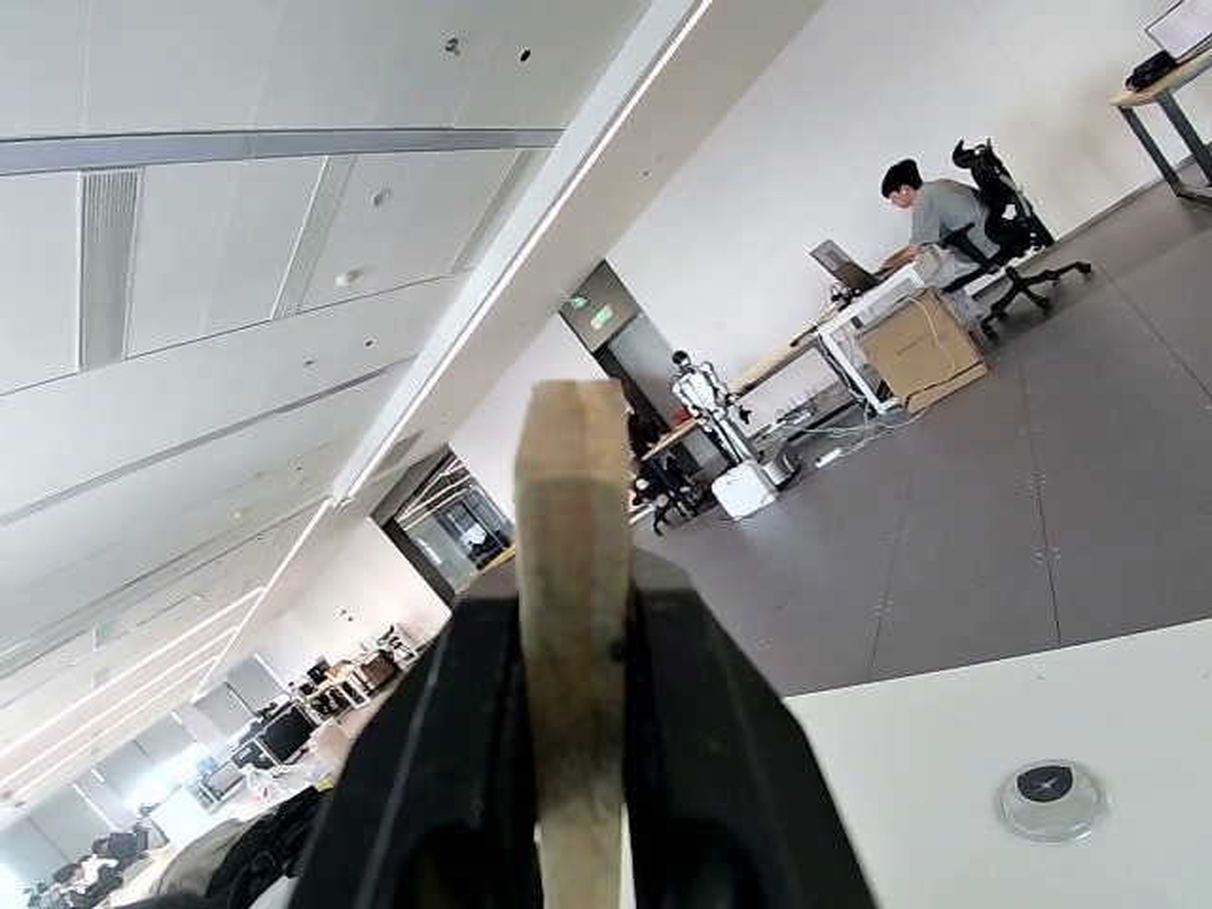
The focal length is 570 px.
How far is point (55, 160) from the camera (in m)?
1.516
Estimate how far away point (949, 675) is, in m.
0.469
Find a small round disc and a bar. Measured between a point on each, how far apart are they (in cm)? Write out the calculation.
Small round disc: at (1050, 796), depth ≈ 33.6 cm
Bar: at (574, 569), depth ≈ 6.9 cm
Difference across the image ≈ 31.6 cm
Depth difference = 33.6 - 6.9 = 26.7 cm
Total distance = √(difference across the image² + depth difference²) = √(31.6² + 26.7²) = 41.4 cm
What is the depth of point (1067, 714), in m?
0.373
